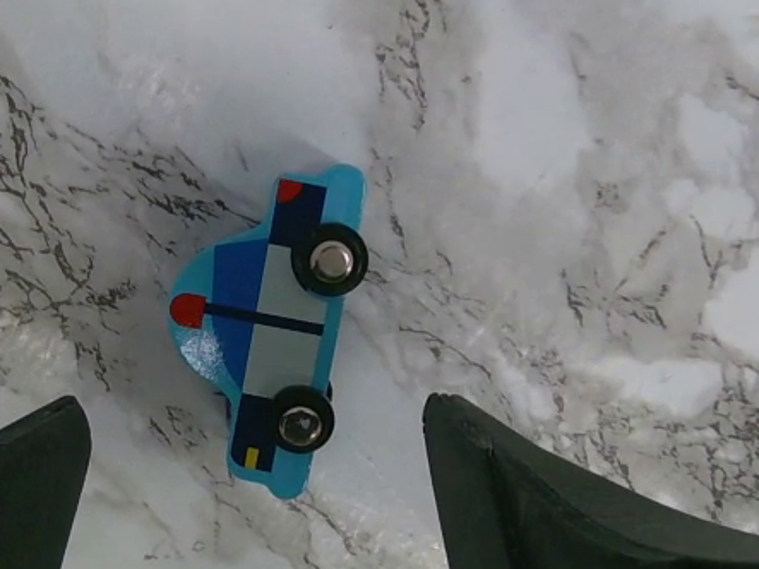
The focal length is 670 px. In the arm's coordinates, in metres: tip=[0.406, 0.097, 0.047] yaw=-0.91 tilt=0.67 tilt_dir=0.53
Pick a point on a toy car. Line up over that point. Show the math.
Toy car: at (257, 304)
Going straight down, the gripper lands at: (253, 393)
Error right in the picture ~ 0.002 m
Error up in the picture ~ 0.022 m
Picture right, in the arm's axes = (cos(yaw), sin(yaw)) = (cos(-0.91), sin(-0.91)) = (0.614, -0.790)
Picture up, in the arm's axes = (-sin(yaw), cos(yaw)) = (0.790, 0.614)
Move = error right * picture right + error up * picture up = 0.002 * (0.614, -0.790) + 0.022 * (0.790, 0.614) = (0.019, 0.012) m
Goal = tip + move = (0.406, 0.097) + (0.019, 0.012) = (0.425, 0.109) m
Length of the move = sqrt(0.019**2 + 0.012**2) = 0.022 m
Lined up to begin with (within 0.02 m)? 0.022 >= 0.02, so no
